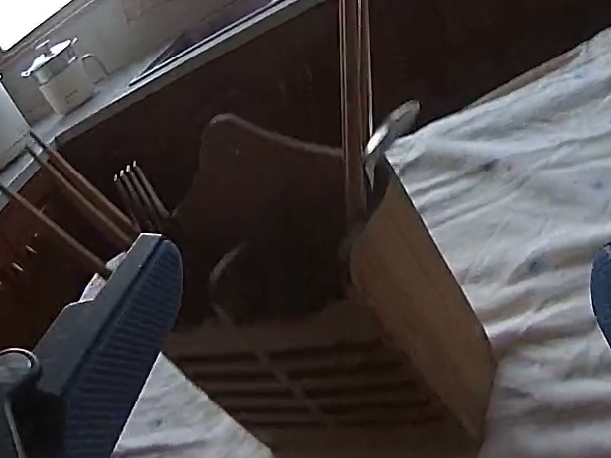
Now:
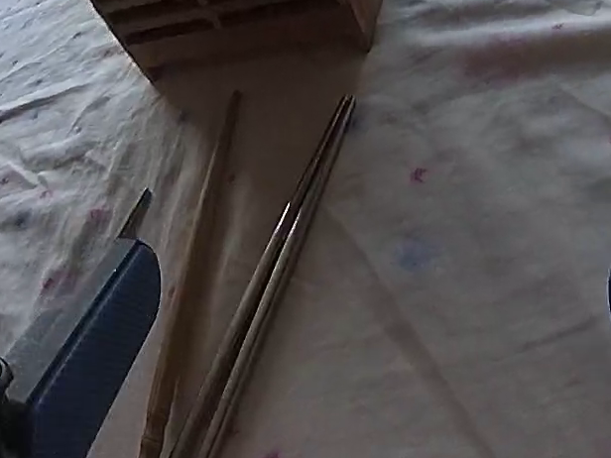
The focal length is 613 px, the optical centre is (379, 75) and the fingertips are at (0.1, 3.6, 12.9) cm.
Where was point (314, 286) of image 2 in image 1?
out of view
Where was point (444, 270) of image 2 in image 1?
out of view
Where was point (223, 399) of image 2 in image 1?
out of view
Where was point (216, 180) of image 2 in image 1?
out of view
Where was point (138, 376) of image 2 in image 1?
out of view
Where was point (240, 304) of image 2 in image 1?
out of view
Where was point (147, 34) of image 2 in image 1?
[265, 424]
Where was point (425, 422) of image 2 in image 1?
out of view
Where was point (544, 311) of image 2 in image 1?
out of view
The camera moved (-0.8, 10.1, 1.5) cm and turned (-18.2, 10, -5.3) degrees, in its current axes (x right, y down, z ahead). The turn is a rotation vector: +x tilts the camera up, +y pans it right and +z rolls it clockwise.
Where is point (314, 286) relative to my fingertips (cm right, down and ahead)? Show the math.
In image 1: out of view, so can't triangulate
Depth ≈ 19.1 cm
Right of the camera ≈ -2.1 cm
Down from the camera ≈ 6.9 cm
From the fingertips = (right, down, depth) - fingertips = (-2.1, 6.9, 19.1) - (0.1, 3.6, 12.9) = (-2.2, 3.3, 6.2) cm
Between the fingers? no
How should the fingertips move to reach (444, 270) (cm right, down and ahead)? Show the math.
In image 1: out of view, so can't triangulate
Depth ≈ 18.1 cm
Right of the camera ≈ 2.0 cm
Down from the camera ≈ 6.0 cm
From the fingertips = (right, down, depth) - fingertips = (2.0, 6.0, 18.1) - (0.1, 3.6, 12.9) = (1.9, 2.4, 5.2) cm
Between the fingers? no
